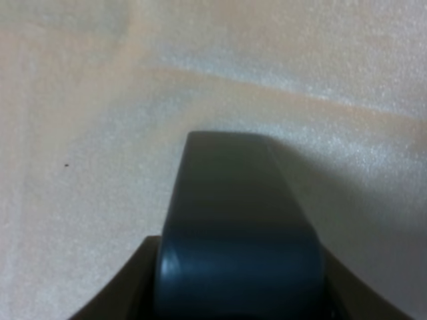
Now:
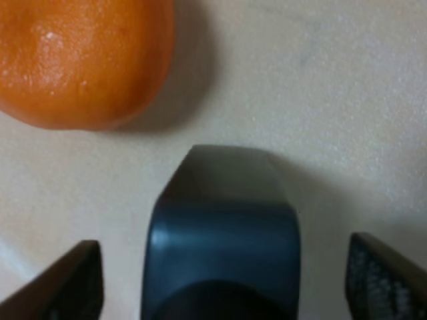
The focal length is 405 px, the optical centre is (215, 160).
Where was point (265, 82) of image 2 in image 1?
out of view
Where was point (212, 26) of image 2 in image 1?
out of view
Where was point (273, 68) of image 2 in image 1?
out of view
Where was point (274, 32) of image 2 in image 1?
out of view
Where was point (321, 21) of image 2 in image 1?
out of view
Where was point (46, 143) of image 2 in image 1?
out of view
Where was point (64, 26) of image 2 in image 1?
out of view
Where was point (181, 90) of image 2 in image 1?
out of view
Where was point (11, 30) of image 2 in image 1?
out of view
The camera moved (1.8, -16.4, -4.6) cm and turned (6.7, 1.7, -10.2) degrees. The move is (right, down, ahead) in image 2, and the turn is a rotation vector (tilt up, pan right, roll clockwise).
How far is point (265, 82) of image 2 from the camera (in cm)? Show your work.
Same point in image 1: out of view, so can't triangulate
Estimated depth ≈ 17.9 cm
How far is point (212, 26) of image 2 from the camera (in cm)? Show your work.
Same point in image 1: out of view, so can't triangulate
Estimated depth ≈ 17.5 cm
